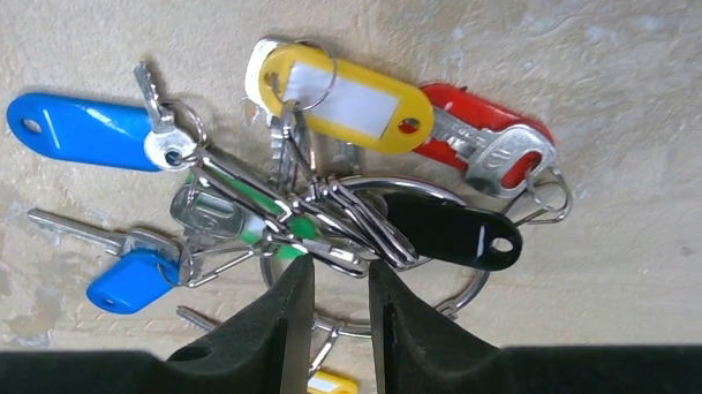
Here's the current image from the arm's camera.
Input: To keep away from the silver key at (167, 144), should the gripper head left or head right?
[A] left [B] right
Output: B
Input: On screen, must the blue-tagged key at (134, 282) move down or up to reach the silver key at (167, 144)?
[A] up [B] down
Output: A
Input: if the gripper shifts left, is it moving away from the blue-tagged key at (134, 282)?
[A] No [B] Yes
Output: A
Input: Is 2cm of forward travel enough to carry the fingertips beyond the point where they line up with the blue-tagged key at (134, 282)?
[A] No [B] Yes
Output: B
